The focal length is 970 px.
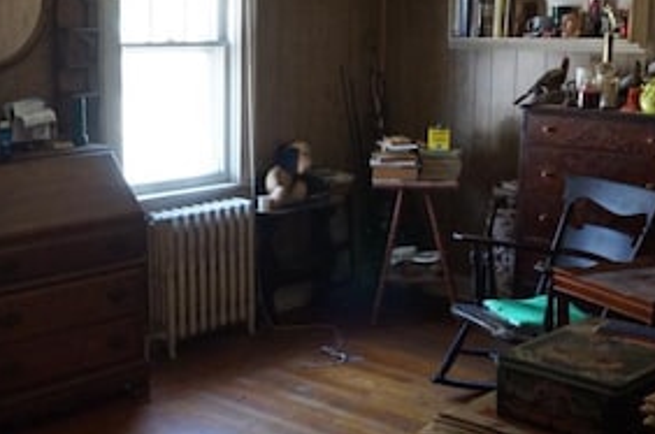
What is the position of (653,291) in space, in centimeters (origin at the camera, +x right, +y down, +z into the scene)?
(97, 22, 296)

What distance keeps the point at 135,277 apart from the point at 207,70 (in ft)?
4.28

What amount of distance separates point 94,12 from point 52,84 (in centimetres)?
35

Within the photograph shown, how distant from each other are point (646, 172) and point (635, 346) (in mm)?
3409

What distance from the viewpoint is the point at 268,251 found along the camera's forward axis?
4.93m

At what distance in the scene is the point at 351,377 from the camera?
4.19 metres

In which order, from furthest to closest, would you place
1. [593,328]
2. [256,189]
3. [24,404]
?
1. [256,189]
2. [24,404]
3. [593,328]

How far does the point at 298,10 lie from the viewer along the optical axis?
197 inches

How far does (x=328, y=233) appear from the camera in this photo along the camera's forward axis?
525 centimetres

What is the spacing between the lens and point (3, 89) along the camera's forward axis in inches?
148

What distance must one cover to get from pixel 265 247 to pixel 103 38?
1.41 m

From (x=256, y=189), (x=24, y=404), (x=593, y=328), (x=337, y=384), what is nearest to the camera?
(x=593, y=328)

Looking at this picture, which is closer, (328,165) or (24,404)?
(24,404)

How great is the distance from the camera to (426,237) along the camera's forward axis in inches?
220

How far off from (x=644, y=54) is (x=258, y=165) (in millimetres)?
1898

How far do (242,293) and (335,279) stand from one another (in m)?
0.81

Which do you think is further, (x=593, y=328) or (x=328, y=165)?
(x=328, y=165)

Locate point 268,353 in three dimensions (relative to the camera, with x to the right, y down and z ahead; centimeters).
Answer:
(-28, 63, 449)

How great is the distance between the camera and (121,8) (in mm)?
4202

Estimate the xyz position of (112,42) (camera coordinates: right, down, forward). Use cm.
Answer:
(-91, -74, 409)

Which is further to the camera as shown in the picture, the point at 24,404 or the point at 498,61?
the point at 498,61

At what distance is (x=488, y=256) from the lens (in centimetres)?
428

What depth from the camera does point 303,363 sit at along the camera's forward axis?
4359 mm
